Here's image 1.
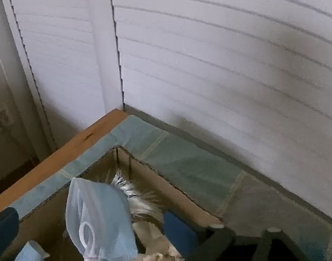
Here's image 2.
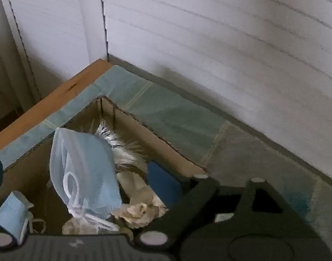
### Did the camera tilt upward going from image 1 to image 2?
No

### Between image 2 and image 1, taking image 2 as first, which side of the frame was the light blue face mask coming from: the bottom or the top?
The top

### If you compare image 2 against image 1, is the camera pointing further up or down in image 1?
Up

